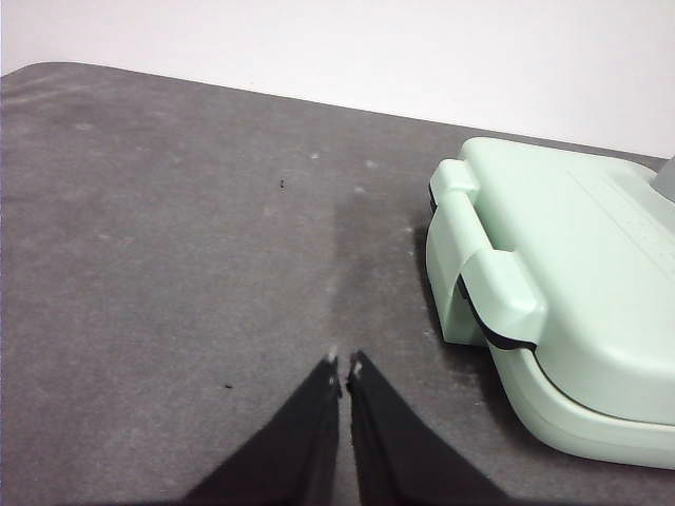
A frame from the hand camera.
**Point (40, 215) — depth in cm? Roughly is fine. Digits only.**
35

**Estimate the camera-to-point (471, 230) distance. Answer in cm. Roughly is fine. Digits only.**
29

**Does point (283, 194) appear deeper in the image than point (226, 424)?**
yep

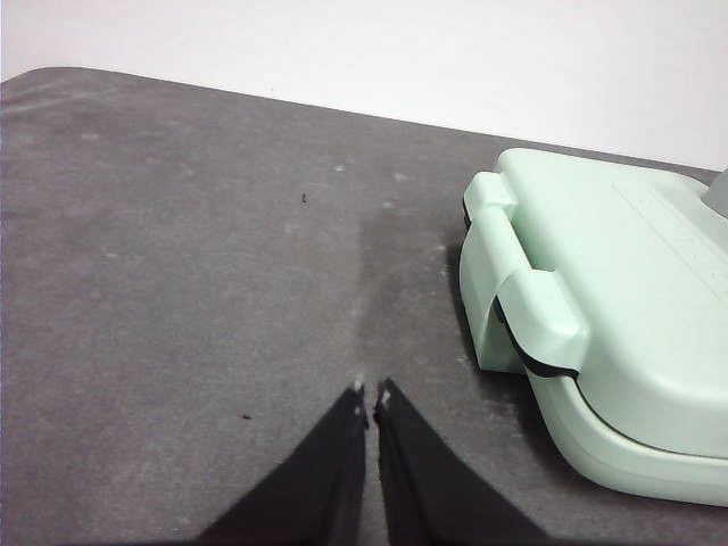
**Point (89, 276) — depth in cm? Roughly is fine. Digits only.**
32

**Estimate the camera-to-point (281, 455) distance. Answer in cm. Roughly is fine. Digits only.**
24

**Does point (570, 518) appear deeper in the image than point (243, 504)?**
yep

